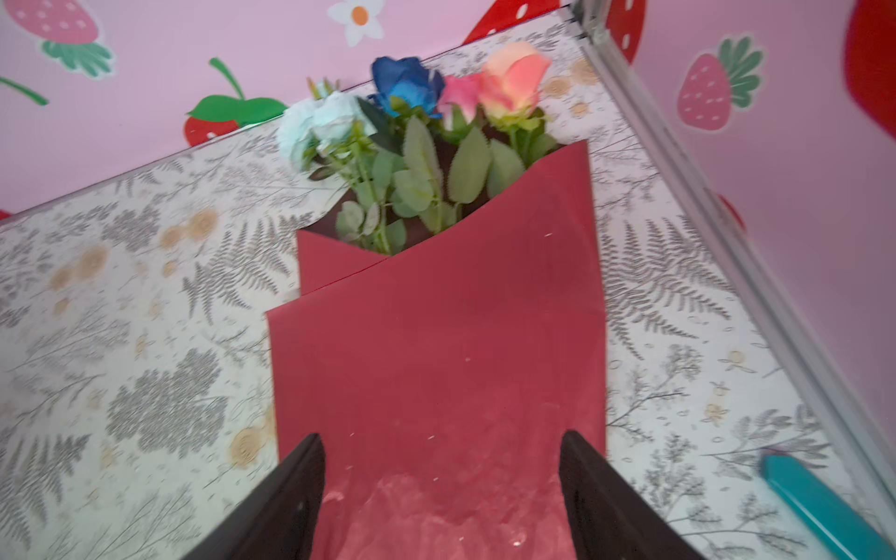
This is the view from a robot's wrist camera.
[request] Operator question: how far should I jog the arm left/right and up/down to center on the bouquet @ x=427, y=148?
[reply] Left 1.0 centimeters, then up 5.3 centimeters
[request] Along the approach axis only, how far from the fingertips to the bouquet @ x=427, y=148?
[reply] 24.2 centimeters
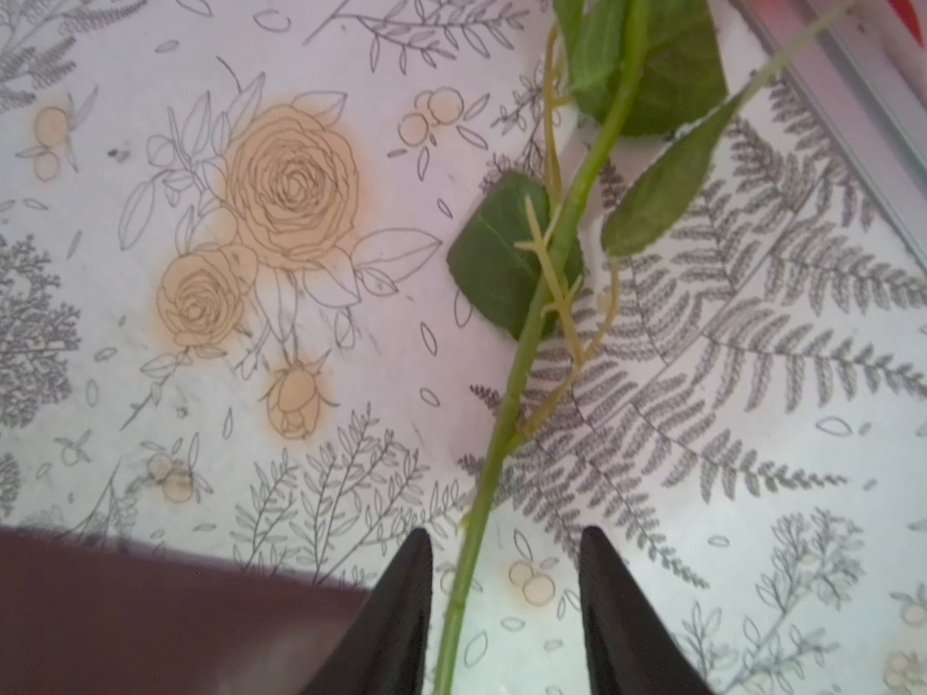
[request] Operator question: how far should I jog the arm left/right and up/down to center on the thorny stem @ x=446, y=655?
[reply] Left 1.6 centimeters, then down 4.4 centimeters
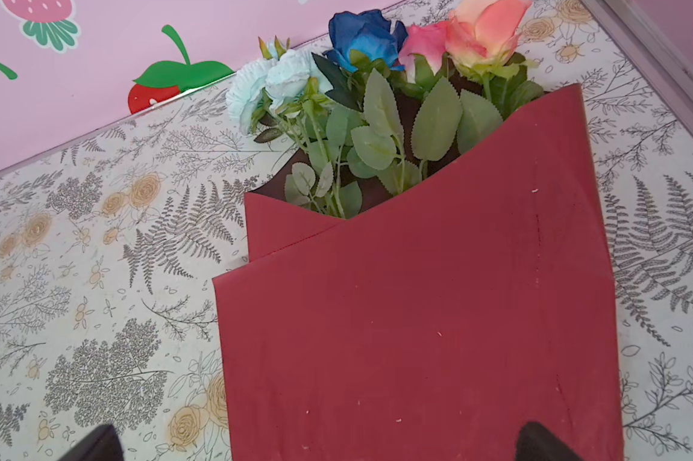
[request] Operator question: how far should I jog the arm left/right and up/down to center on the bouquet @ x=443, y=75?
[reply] Right 11.5 centimeters, then up 3.1 centimeters
